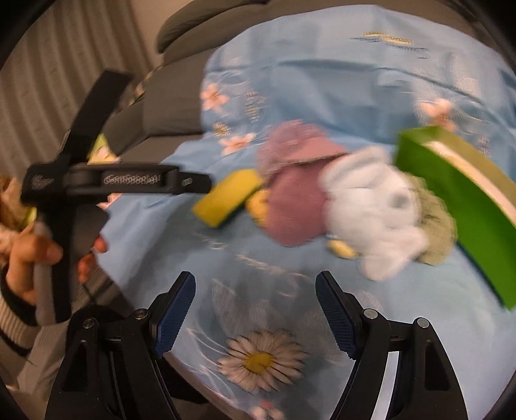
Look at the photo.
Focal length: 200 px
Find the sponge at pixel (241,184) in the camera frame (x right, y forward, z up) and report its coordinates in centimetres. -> (-2.0, 25.8, 4.7)
